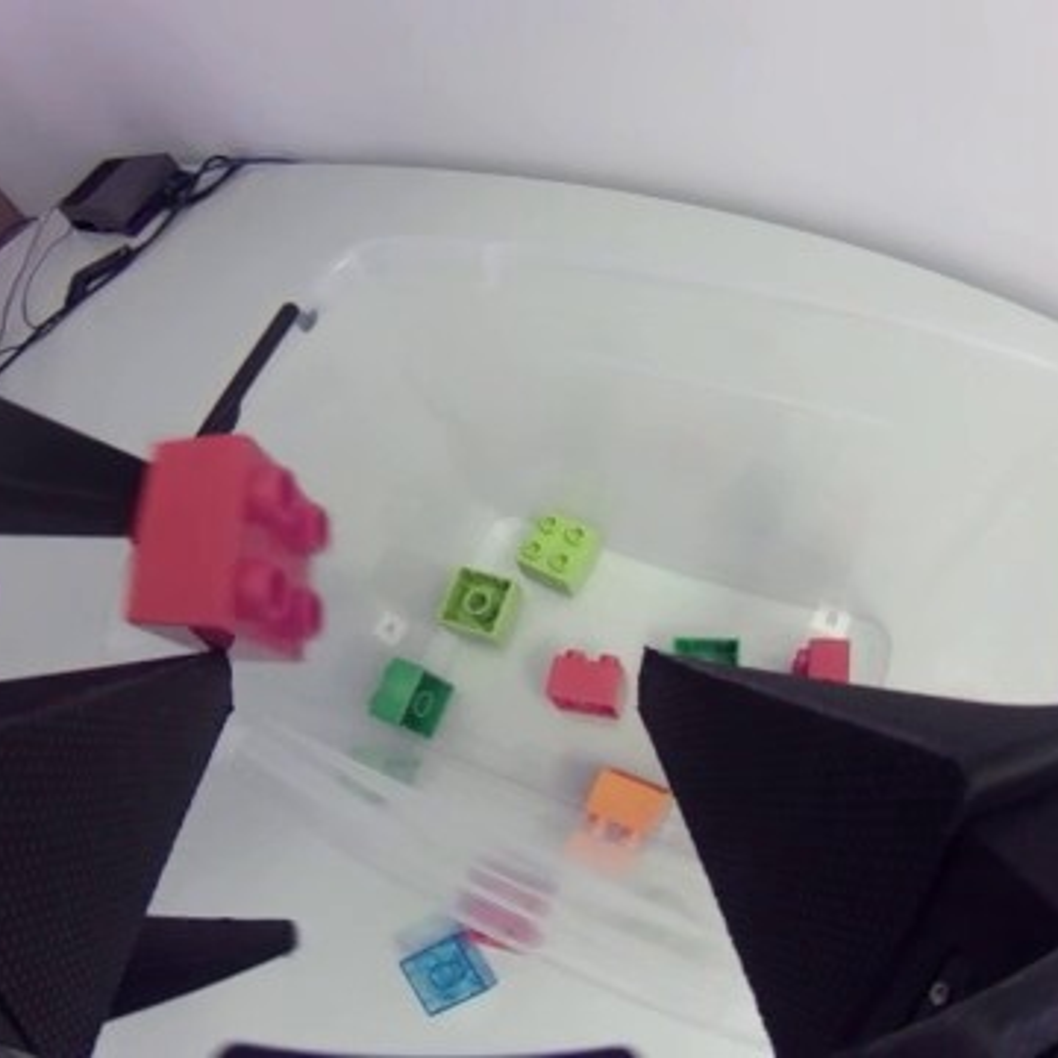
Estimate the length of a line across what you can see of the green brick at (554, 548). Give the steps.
Physical size ≈ 3.5 cm
Endpoints: (529, 535), (592, 567)
Size in pixels = √((592 − 529)² + (567 − 535)²) = 71 px
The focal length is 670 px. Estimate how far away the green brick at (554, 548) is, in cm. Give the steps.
Depth = focal length × physical size / size in pixels = 670 × 3.5 / 71 = 33.0 cm
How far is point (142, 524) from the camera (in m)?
0.097
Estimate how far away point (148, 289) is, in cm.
67.6
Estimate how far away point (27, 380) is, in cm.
69.7
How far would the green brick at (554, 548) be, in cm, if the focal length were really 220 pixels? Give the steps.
Depth = focal length × physical size / size in pixels = 220 × 3.5 / 71 = 10.8 cm
